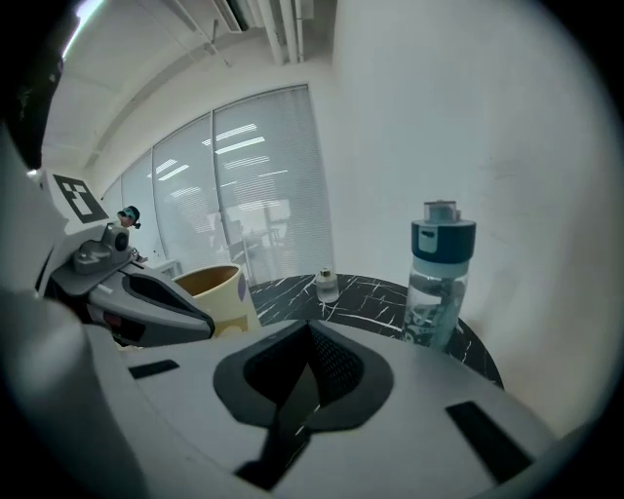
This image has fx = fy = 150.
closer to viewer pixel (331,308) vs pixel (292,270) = pixel (331,308)
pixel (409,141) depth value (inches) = 18.4
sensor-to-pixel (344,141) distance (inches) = 43.5
